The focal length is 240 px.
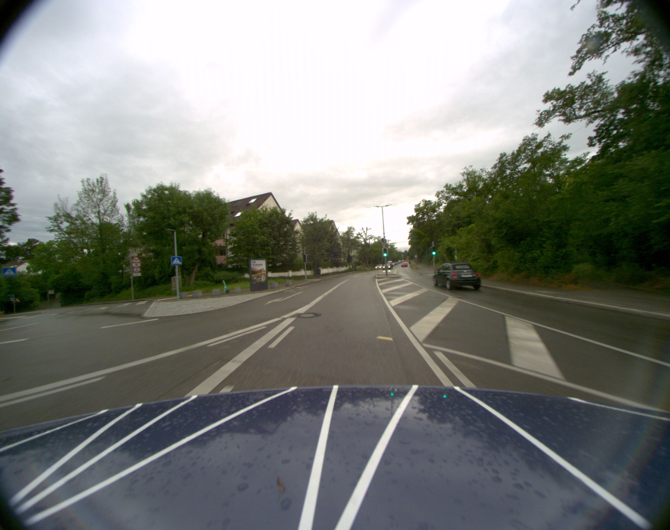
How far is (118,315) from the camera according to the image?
11.9 metres

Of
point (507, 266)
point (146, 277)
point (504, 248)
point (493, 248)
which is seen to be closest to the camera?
point (507, 266)

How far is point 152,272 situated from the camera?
87.7 feet

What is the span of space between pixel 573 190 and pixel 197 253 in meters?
27.1

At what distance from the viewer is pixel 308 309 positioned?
908 centimetres

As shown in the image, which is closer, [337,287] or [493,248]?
[337,287]

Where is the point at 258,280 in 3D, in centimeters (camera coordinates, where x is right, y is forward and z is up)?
(-608, 1834, -97)

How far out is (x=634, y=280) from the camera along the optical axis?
38.4 ft

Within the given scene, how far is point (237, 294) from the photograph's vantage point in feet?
56.9

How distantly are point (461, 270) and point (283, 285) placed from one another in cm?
1572

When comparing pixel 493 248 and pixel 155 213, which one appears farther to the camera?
pixel 155 213

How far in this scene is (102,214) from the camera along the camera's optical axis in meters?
32.4

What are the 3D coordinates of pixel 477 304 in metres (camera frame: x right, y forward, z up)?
(5.48, 9.16, -1.42)

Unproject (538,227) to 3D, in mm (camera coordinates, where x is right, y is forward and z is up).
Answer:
(11222, 13074, 2210)

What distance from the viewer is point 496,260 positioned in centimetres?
1641

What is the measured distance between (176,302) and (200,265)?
12936 millimetres

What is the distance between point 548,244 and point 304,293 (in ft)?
45.5

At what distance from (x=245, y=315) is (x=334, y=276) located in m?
26.3

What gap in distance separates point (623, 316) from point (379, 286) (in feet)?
37.5

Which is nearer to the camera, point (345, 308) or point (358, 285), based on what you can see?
point (345, 308)

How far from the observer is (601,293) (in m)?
10.5

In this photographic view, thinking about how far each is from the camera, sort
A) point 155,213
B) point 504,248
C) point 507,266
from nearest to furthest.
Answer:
1. point 507,266
2. point 504,248
3. point 155,213

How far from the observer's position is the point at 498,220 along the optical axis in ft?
48.6
